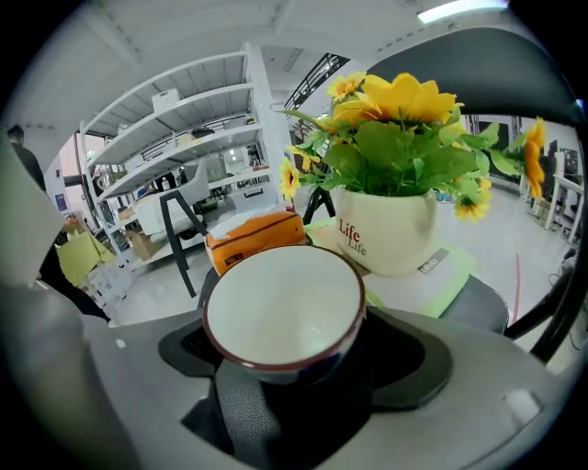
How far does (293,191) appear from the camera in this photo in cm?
10.7

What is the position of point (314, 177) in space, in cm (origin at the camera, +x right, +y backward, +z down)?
(1.8, -11.5, -5.4)

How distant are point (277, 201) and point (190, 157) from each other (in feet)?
3.588

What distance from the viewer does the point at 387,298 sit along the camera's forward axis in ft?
0.336

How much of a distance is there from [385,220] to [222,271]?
7.82 inches

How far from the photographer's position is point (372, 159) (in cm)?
9.6

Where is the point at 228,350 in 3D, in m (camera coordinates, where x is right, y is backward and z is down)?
(-0.037, -0.061, 0.062)

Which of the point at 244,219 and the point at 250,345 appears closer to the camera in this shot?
the point at 250,345

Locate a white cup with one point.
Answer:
(281, 312)

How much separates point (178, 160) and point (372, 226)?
1755mm

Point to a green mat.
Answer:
(432, 274)

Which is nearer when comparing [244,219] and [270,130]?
[244,219]

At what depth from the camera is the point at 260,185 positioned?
1.180 m

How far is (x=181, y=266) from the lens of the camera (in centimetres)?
68.0

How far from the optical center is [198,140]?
87.2 cm

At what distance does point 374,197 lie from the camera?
0.355ft

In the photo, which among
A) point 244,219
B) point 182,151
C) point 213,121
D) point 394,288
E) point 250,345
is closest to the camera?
point 250,345

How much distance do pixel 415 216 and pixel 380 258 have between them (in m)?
0.049

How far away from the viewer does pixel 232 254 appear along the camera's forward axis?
0.597 ft
